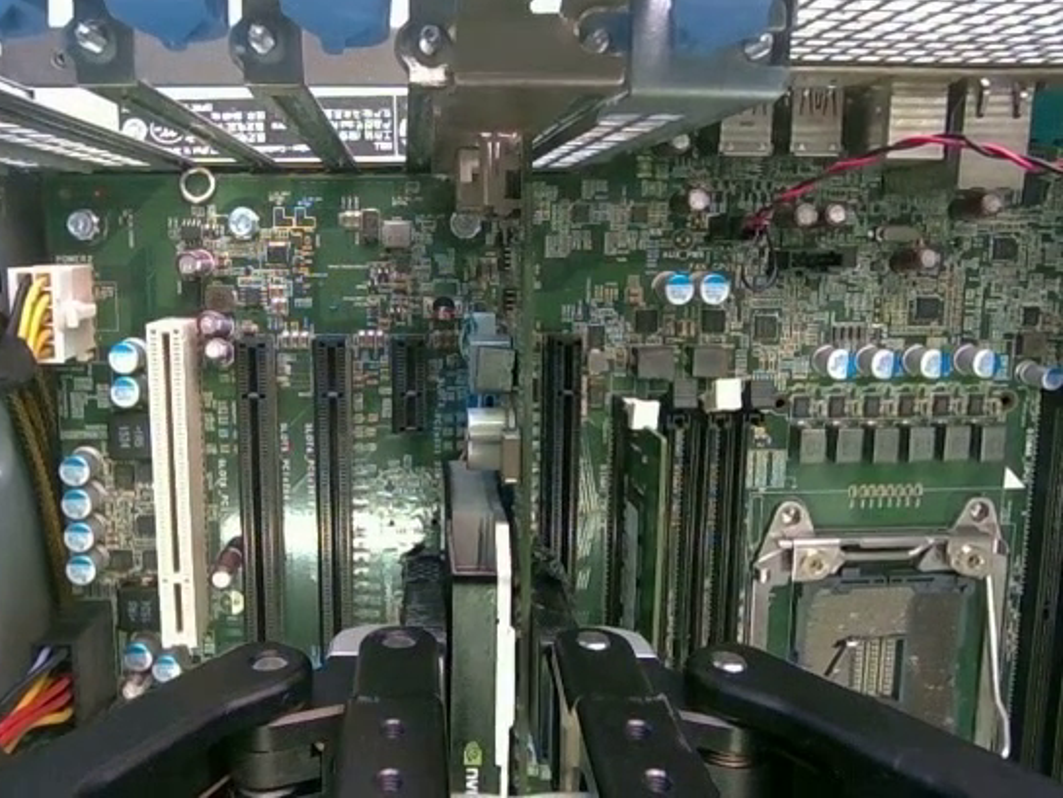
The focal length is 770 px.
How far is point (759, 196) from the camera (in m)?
0.20
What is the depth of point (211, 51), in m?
0.09
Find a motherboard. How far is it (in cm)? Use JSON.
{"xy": [775, 428], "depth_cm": 21.3}
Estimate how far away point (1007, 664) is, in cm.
22.5
